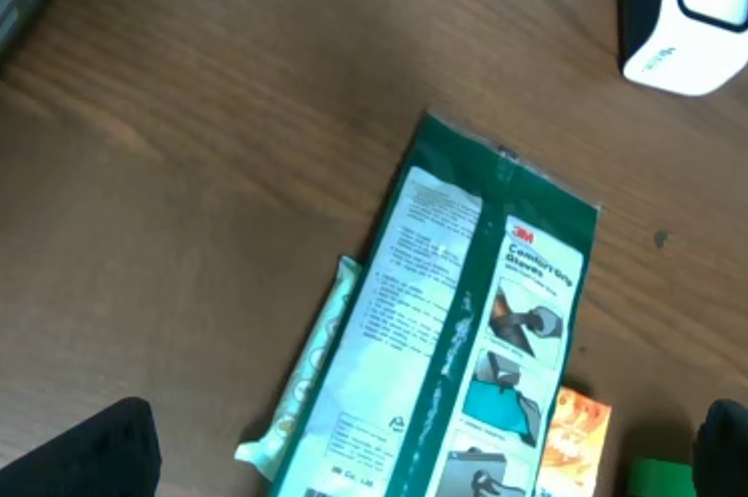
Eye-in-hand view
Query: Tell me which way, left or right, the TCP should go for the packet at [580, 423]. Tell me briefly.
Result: Measured against the claw, the packet at [580, 423] lies right.
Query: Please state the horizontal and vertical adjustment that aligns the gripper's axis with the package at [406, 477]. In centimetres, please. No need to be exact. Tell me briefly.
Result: You'd move 1 centimetre left and 20 centimetres down.
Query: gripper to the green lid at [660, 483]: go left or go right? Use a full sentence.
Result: With respect to the fingers, the green lid at [660, 483] is located on the right.
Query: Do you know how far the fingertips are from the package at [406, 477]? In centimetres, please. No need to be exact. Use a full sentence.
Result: The gap from the gripper tips to the package at [406, 477] is around 26 centimetres.
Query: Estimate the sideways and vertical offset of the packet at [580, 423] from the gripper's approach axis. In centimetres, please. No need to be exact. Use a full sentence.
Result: It's 10 centimetres right and 22 centimetres down in the gripper's frame.
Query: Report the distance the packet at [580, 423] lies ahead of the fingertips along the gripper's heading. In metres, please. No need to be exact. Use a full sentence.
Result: To be level with the packet at [580, 423], the gripper must still advance 0.22 metres.
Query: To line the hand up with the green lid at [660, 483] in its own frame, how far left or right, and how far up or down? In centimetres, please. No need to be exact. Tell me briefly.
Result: You'd move 14 centimetres right and 24 centimetres down.
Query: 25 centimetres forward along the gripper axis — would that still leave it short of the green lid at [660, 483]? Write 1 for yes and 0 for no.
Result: 0
